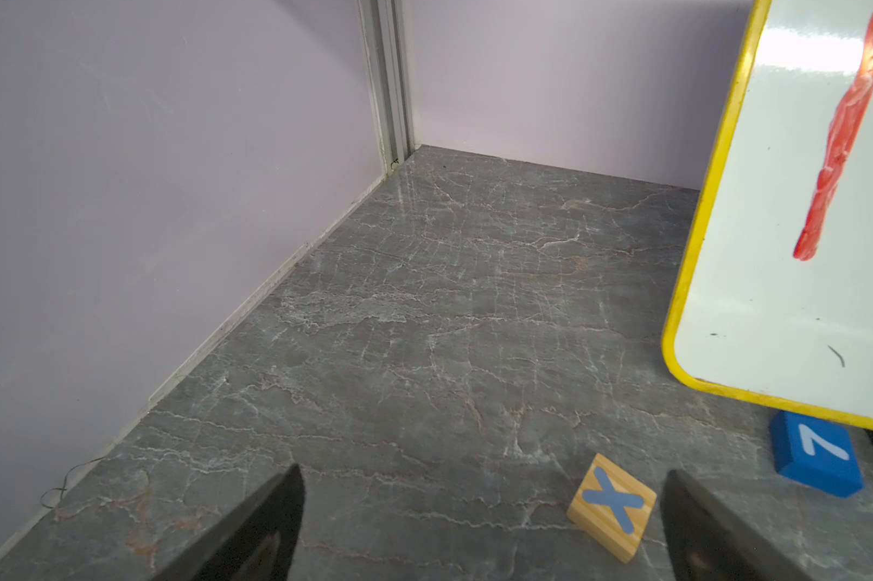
Counting only the direction the gripper points, the whiteboard at <844, 330> is ahead of the jaw tips by 3.5 inches.
Lining my fingers up with the whiteboard at <844, 330> takes a sideways move of 7.3 inches to the right.
To reach the block at <613, 502>, the hand has to go right.
The along-axis distance from the fingertips to the block at <613, 502> works out to 1.8 inches.
